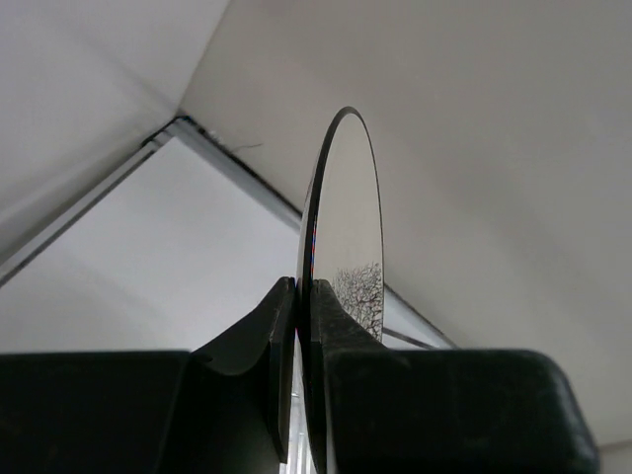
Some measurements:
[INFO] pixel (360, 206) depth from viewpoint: 8.5 in
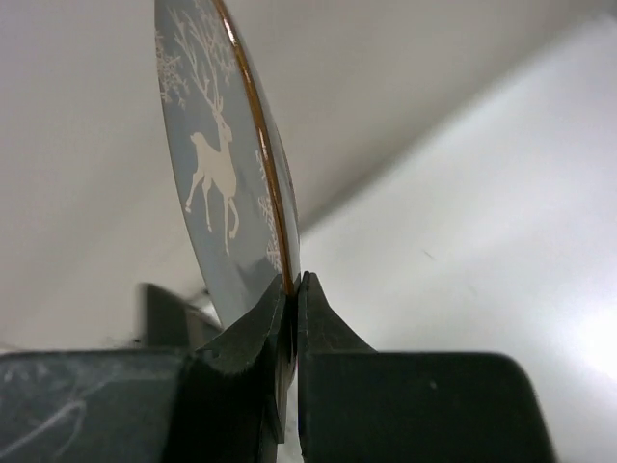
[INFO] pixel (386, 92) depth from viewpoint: 19.2 in
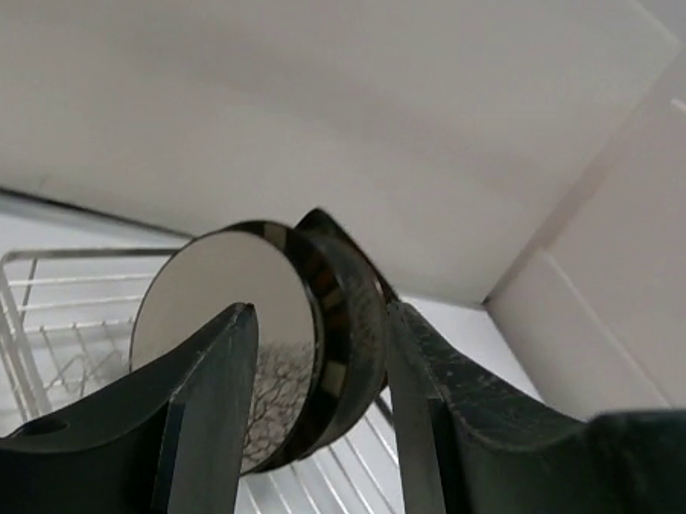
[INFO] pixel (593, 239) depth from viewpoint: 40.2 in
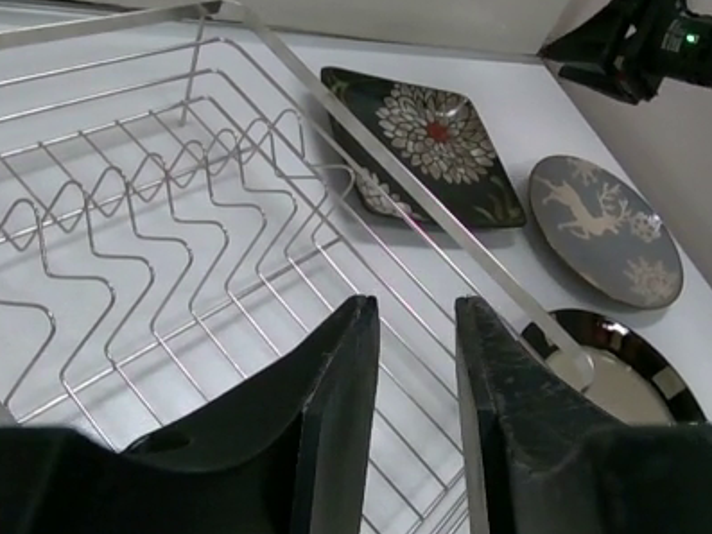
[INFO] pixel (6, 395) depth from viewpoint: 16.6 in
